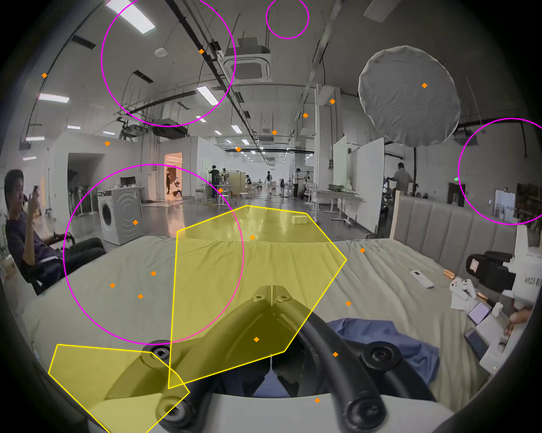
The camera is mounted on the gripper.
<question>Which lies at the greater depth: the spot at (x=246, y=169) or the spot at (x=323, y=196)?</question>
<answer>The spot at (x=246, y=169), it's more distant.</answer>
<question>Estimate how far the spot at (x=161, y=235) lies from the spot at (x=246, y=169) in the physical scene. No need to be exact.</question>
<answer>About 567 centimeters apart.</answer>
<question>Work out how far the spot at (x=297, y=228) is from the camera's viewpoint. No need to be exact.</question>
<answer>Roughly 310 centimeters.</answer>
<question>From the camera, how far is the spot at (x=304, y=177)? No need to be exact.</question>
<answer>718 centimeters.</answer>
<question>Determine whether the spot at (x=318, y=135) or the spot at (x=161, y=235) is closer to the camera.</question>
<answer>The spot at (x=161, y=235), by the look of it.</answer>
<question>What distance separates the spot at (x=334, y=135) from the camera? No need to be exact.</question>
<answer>537 centimeters from the camera.</answer>
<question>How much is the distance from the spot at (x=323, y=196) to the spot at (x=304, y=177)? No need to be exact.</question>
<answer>That's roughly 409 centimeters.</answer>
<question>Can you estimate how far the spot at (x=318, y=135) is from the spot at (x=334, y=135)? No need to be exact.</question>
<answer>About 61 centimeters.</answer>
